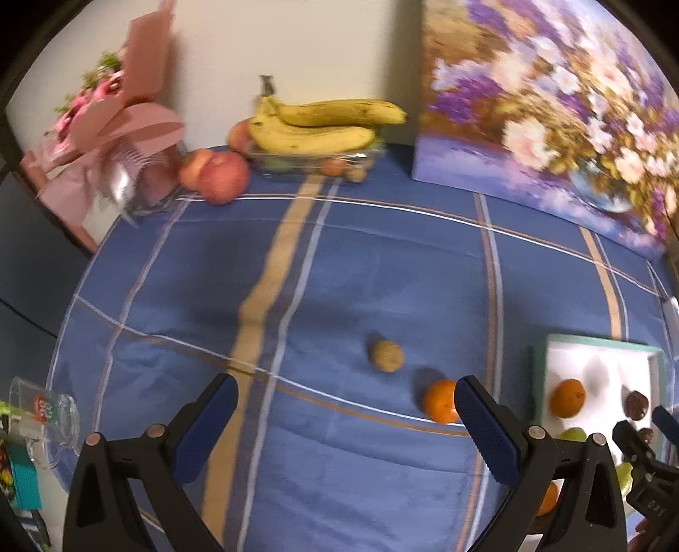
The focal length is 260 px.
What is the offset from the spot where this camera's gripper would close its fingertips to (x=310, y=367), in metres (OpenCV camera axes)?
(-0.028, 0.026, 0.090)

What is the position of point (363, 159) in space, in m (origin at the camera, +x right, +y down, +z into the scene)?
(0.027, -0.182, 0.306)

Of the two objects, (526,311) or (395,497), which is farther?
(526,311)

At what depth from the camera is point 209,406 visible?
0.258ft

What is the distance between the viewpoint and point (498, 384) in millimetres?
200

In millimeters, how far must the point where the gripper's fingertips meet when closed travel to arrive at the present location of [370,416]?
95

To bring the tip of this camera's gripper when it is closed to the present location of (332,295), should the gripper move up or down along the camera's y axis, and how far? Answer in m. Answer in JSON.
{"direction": "up", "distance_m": 0.037}

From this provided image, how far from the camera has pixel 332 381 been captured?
0.214m

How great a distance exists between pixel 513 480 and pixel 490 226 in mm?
298

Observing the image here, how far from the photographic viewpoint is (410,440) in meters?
0.187

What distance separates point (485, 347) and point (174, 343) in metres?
0.314

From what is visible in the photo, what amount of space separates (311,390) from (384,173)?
295mm

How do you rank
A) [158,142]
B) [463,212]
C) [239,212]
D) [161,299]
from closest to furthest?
[158,142]
[161,299]
[463,212]
[239,212]

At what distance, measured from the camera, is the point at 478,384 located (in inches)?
3.59

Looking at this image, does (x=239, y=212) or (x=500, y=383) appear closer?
(x=500, y=383)

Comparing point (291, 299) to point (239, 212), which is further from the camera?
point (239, 212)

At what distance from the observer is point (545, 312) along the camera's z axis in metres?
0.221

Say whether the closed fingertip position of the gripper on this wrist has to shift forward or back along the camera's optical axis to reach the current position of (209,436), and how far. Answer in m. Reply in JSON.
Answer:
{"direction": "back", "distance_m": 0.055}

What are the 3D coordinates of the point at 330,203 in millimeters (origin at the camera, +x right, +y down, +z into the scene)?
(-16, -118, 308)

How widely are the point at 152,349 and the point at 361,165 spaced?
0.344m

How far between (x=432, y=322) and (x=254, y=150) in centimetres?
30.9

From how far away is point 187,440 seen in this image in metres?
0.062

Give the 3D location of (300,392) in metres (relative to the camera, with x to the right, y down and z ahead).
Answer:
(-0.037, 0.081, 0.211)

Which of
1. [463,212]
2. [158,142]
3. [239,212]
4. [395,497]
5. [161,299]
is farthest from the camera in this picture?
[239,212]

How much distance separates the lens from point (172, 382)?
0.216 m

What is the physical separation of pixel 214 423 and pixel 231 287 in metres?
0.203

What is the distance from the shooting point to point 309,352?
22.6 centimetres
